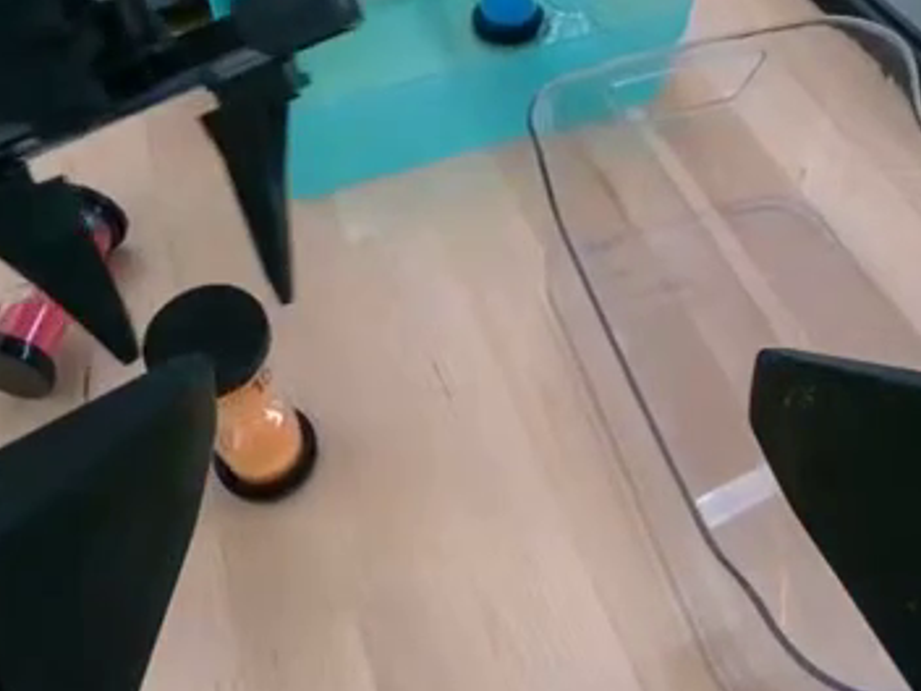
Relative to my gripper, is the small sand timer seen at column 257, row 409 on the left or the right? Left
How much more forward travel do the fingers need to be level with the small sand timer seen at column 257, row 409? 0.196 m
